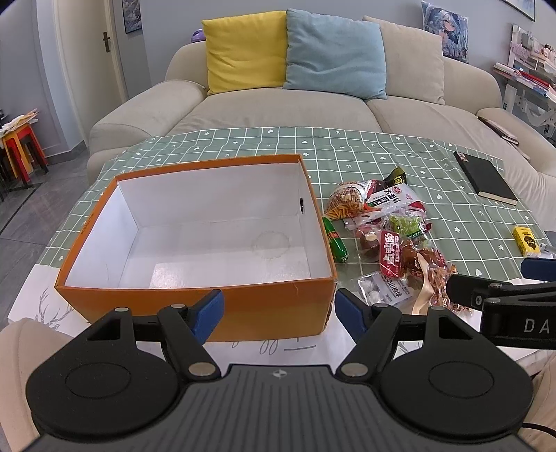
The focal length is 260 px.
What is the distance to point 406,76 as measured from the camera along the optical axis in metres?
0.904

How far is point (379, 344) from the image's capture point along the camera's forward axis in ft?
0.232

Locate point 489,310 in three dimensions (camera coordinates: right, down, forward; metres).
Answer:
(0.096, 0.036, 0.085)

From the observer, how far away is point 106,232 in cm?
30.9

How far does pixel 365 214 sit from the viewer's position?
39.6 cm

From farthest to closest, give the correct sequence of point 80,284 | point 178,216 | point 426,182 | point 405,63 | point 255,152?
1. point 405,63
2. point 255,152
3. point 426,182
4. point 178,216
5. point 80,284

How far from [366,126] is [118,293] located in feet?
2.504

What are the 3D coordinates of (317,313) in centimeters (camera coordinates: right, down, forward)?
(3.7, 7.8, 23.9)

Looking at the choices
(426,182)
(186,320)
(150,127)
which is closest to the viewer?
(186,320)

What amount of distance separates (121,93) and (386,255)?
304.3 cm

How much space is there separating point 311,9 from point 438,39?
0.668 meters

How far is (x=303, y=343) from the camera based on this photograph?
27.3 centimetres

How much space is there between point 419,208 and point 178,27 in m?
1.537

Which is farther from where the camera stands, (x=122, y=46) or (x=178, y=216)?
(x=122, y=46)

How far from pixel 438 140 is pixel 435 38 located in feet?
2.497

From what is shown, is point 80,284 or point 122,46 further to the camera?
point 122,46

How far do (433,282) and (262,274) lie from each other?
9.11 inches

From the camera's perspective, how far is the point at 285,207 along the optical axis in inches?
15.89

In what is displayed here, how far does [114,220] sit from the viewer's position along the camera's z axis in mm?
334

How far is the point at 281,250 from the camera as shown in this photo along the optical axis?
0.372 meters

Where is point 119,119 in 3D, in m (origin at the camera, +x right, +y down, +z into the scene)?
(-0.550, -0.389, 0.711)

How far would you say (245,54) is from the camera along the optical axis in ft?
3.070

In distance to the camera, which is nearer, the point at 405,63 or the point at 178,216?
the point at 178,216
